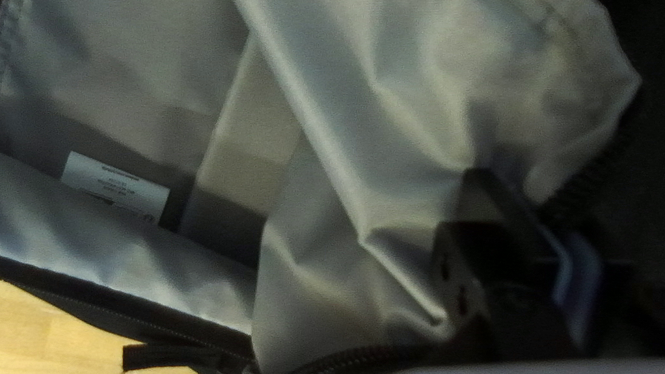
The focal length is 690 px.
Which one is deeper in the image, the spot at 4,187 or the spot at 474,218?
spot at 4,187

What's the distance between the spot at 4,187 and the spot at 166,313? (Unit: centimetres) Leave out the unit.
7.7

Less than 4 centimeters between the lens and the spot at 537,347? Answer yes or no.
no

